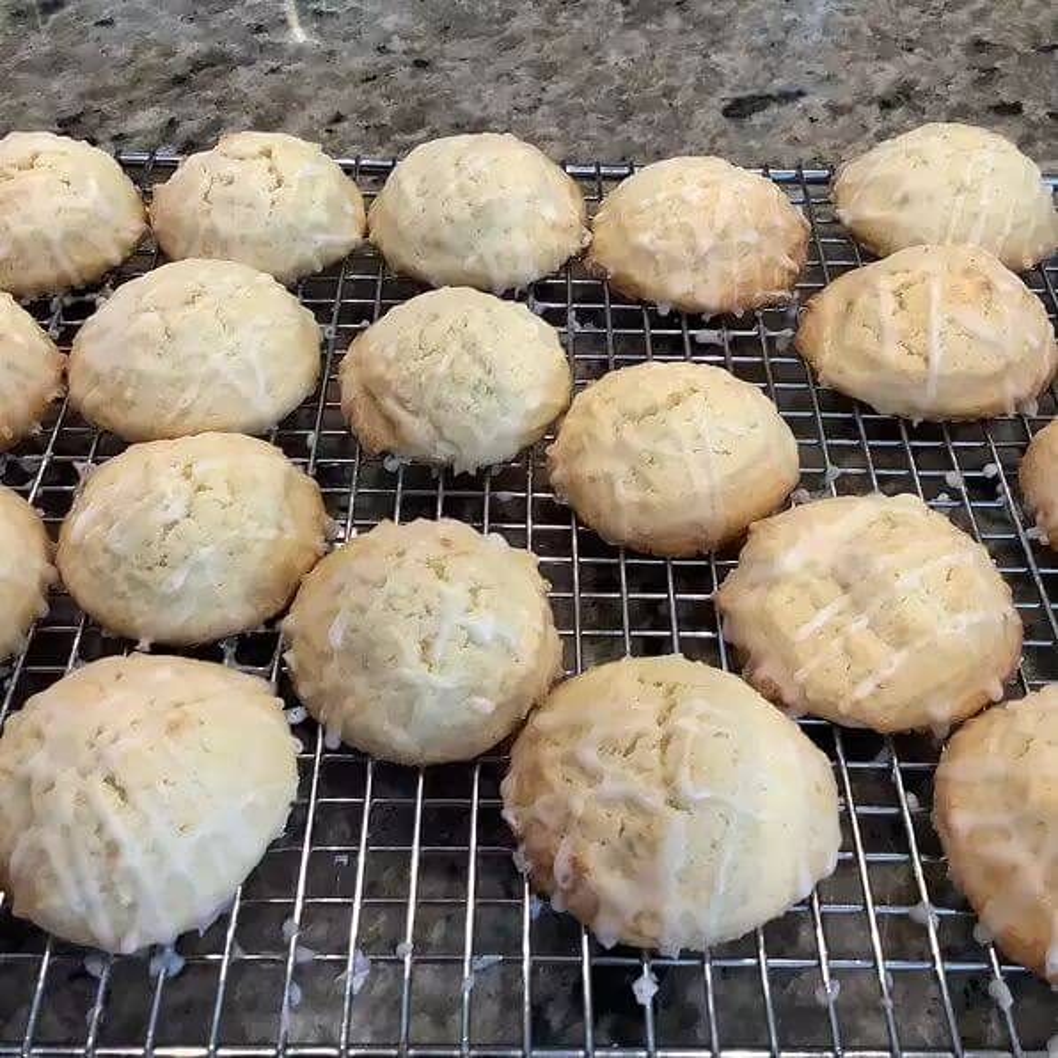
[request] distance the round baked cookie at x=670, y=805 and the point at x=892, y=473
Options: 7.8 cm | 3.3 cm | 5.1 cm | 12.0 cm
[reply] 12.0 cm
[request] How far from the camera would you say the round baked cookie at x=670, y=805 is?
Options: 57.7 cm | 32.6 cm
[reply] 32.6 cm
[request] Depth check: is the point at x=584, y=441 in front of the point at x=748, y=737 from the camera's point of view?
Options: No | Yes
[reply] No
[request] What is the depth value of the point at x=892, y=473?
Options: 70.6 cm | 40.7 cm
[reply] 40.7 cm
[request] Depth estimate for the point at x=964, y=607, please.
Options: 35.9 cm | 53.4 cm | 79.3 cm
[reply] 35.9 cm
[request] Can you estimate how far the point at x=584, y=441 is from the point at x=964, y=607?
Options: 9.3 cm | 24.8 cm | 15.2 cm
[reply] 9.3 cm
